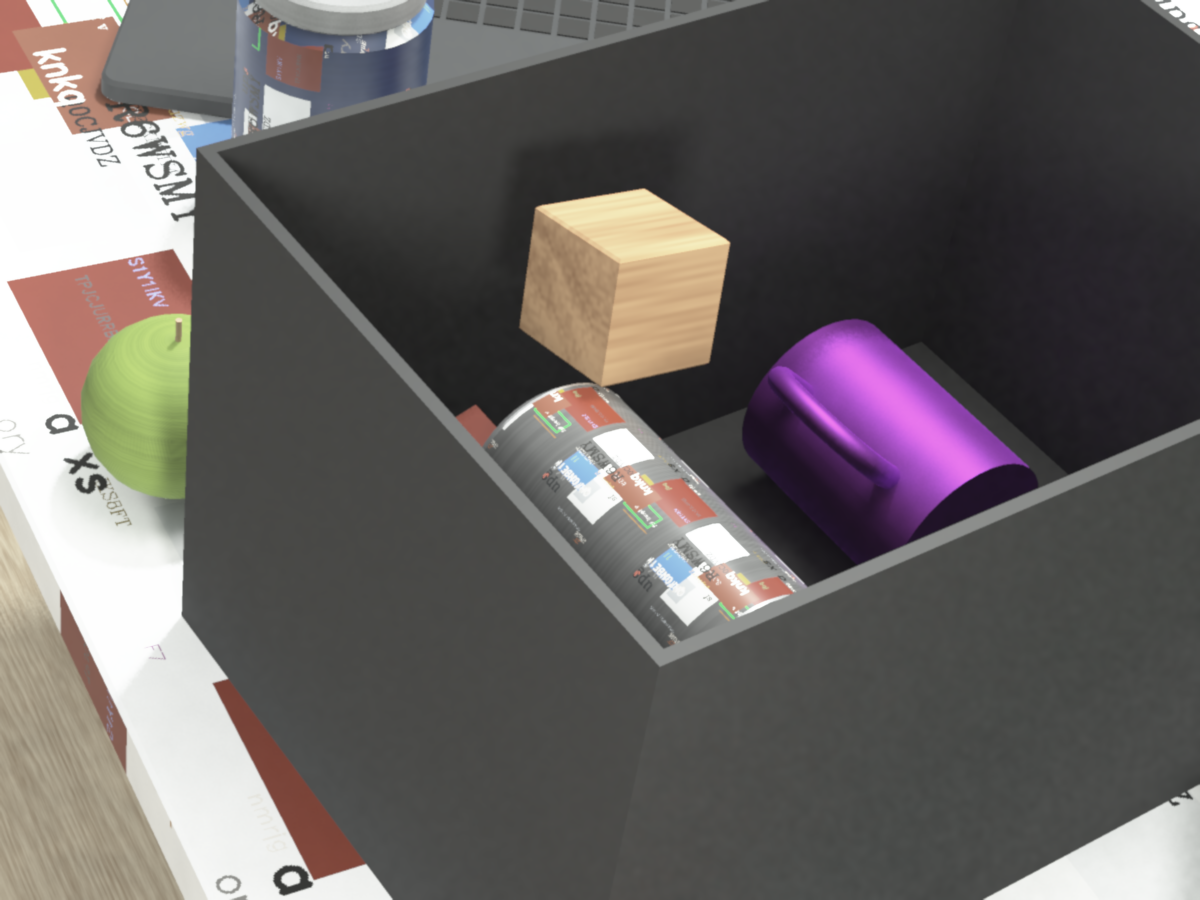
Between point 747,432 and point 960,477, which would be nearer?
point 960,477

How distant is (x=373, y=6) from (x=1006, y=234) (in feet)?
0.941

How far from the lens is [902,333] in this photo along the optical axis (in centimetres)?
113.9

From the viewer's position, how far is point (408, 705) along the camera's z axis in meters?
0.821

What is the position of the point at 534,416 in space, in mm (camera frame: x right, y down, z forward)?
(-22, -11, 831)

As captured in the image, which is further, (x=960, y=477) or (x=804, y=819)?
(x=960, y=477)

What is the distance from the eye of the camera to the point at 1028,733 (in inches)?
33.44

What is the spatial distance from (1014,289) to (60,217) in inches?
16.82

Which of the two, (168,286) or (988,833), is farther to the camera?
(168,286)

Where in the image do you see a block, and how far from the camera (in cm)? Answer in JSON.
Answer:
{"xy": [623, 286], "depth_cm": 83.2}

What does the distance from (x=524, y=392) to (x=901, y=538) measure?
0.522ft

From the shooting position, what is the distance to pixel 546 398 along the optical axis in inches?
32.87

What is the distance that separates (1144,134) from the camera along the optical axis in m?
0.996

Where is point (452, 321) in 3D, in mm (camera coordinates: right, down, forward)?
(-55, -48, 948)

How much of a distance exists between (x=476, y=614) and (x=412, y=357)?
0.208m

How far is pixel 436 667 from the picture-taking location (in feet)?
2.608

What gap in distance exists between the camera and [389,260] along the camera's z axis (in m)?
0.906

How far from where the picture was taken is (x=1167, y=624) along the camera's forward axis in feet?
2.825
